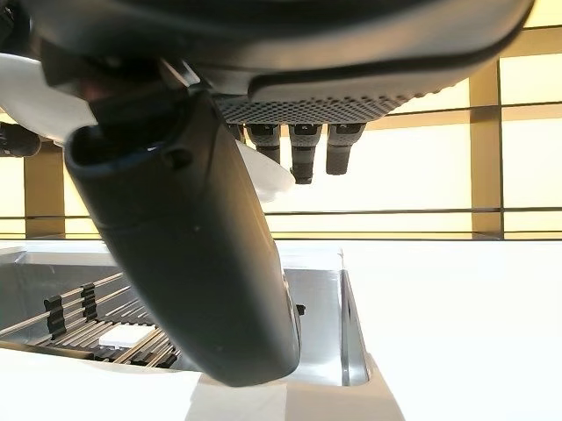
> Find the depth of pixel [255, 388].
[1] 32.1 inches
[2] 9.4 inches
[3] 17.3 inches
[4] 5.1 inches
4
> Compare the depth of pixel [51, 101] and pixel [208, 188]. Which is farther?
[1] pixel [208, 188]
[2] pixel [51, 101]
2
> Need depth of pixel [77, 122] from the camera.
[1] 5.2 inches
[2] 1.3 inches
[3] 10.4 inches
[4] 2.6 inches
1
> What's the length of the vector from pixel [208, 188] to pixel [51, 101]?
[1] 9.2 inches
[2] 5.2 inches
2
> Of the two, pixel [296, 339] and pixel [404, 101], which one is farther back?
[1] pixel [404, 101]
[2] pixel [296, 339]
2
